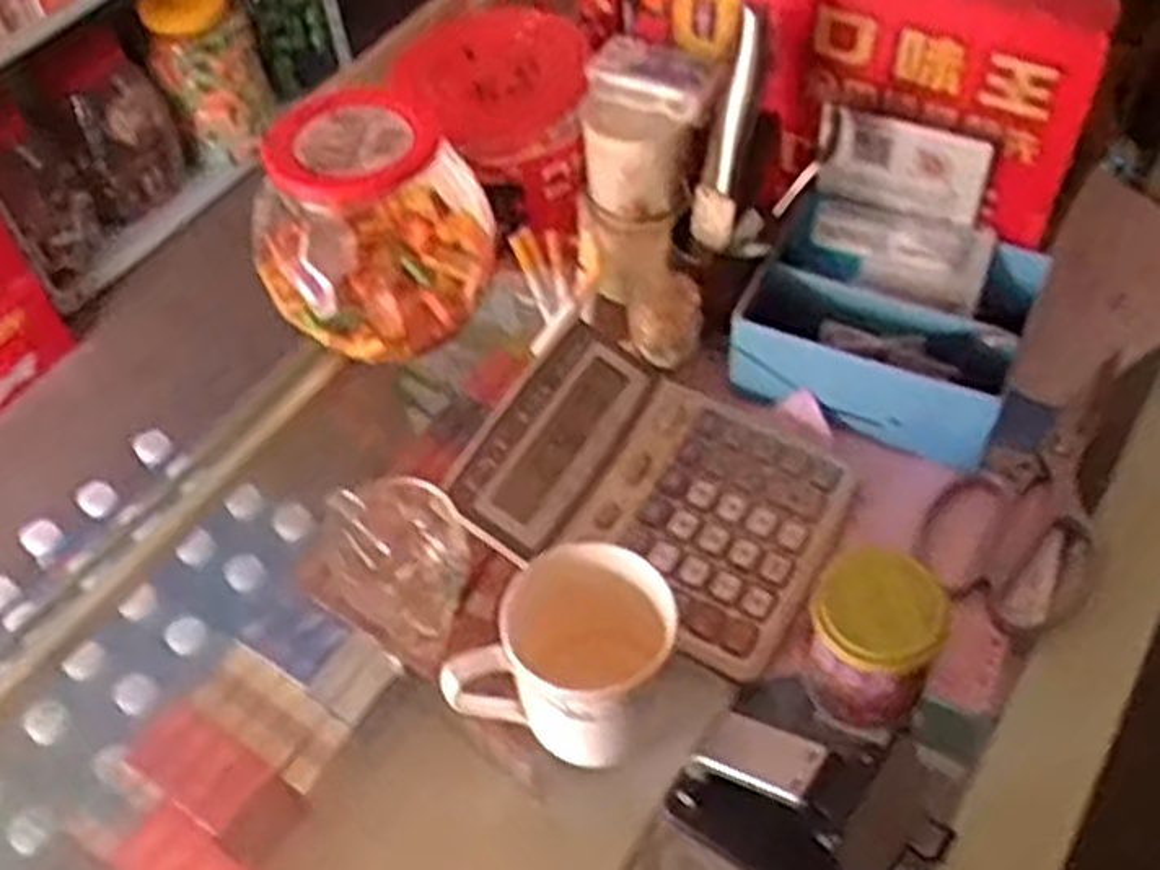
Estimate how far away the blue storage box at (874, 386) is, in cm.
69.6
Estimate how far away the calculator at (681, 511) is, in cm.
65.6
